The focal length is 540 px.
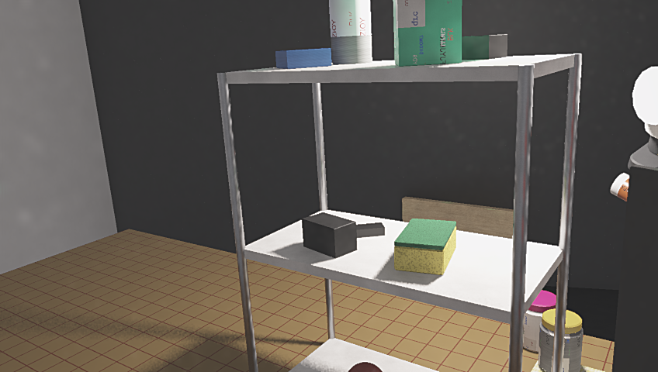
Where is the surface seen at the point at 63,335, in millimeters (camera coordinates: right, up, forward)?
(-575, -323, 1160)

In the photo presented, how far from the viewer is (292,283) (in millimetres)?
1349

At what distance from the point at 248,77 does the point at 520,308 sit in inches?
17.59

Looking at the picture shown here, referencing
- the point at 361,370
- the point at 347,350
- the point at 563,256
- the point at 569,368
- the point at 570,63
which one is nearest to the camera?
the point at 570,63

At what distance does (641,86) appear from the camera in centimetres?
87.2

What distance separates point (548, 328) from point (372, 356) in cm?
30.9

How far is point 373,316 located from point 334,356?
0.193 m

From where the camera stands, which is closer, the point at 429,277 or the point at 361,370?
the point at 429,277

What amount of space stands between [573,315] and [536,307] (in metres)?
0.067

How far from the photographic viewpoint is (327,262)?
74.8 cm

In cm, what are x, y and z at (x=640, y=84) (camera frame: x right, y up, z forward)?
(50.7, 16.5, 87.3)

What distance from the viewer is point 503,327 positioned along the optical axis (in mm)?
1088

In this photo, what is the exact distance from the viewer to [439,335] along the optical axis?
1071 mm

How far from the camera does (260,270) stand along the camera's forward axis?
4.711 ft

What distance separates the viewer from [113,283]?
4.632ft

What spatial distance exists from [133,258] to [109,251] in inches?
4.67

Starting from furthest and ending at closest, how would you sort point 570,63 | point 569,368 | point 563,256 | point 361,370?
point 569,368 > point 361,370 > point 563,256 > point 570,63

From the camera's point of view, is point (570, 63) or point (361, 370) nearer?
point (570, 63)

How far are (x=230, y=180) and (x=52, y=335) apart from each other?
677 mm

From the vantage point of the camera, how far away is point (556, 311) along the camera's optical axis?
2.540ft

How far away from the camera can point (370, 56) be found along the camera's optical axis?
796 millimetres

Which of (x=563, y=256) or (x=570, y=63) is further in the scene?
(x=563, y=256)

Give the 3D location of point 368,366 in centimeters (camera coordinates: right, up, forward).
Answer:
(6.3, -28.3, 84.2)
